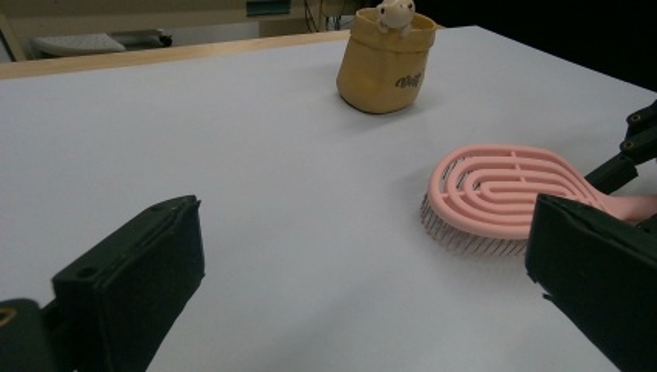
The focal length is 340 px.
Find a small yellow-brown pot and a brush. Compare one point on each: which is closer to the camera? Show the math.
Small yellow-brown pot: at (385, 59), depth ~ 28.5 cm
Brush: at (488, 180), depth ~ 20.6 cm
Comparison: 20.6 < 28.5
Closer to the camera: brush
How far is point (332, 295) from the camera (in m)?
0.167
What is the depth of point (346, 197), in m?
0.224
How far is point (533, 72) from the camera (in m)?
0.483
